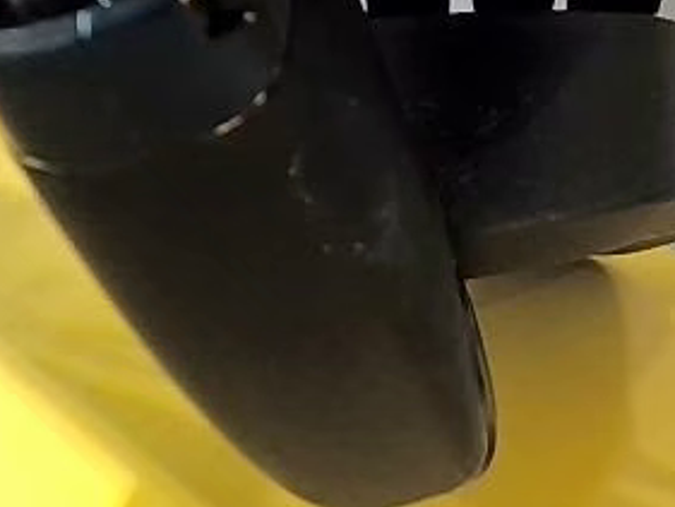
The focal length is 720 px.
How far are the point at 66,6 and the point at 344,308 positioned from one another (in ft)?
0.11

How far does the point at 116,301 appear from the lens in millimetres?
71

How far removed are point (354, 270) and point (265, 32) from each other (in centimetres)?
2.3

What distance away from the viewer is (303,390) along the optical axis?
76 millimetres

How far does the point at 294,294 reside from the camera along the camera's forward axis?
0.07 meters

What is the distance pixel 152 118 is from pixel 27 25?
0.037 ft

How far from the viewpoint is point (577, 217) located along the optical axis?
10.4 centimetres

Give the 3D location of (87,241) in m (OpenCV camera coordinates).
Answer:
(-0.021, -0.001, 0.065)

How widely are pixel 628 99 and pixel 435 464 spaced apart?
0.209ft

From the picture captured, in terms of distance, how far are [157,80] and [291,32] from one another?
1.1 centimetres

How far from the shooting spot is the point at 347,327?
7.1 cm

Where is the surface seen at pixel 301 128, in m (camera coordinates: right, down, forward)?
(-0.003, -0.010, 0.059)

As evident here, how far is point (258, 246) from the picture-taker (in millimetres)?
64

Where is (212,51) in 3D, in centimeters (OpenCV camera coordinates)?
(-0.9, -1.5, 5.4)

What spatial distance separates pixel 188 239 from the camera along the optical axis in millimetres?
63

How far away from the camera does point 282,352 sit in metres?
0.07

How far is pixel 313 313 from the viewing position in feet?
0.23
